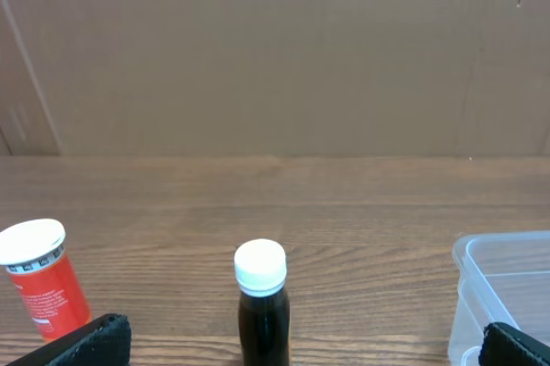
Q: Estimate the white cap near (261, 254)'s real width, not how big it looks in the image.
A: It's about 2.8 cm across.
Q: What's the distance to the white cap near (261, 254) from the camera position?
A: About 21.5 cm from the camera.
